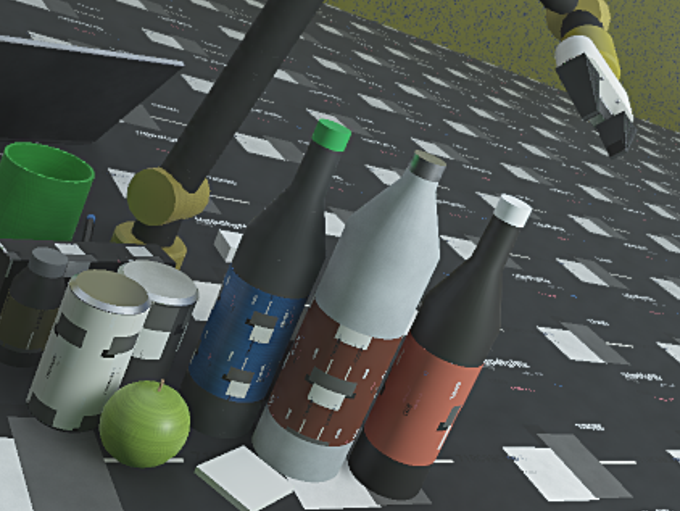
Please tell me whether the spot at pixel (x=132, y=226) or the tile at (x=244, y=479) is farther from the camera. The spot at pixel (x=132, y=226)
distance camera the bottle at (x=353, y=328)
No need to be exact. Don't use digits. Eighty-three centimetres
Estimate depth: the spot at pixel (x=332, y=74). No need to be exact. Don't use digits. Two hundred sixty-seven centimetres
Please report the distance between the lens and the spot at pixel (x=619, y=95). No need to be exact. Don't use digits. Ninety-five centimetres
